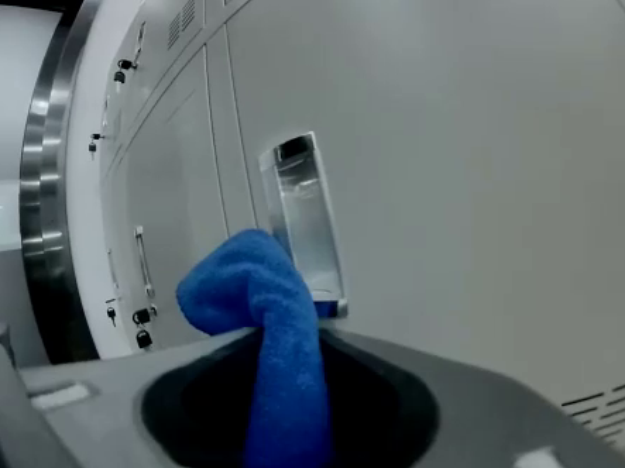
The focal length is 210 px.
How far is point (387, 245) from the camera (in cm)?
10.4
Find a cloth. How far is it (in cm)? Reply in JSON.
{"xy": [280, 358], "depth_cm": 8.3}
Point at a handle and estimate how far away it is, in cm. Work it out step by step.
Location: (306, 219)
Opposite edges: (287, 139), (314, 302)
Apparent size = √((314 - 287)² + (302 - 139)²) = 165 px
Physical size ≈ 10.4 cm
Depth = focal length · physical size / apparent size = 210 · 10.4 / 165 = 13.2 cm
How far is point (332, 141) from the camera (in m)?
0.12
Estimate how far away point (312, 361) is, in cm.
8.4
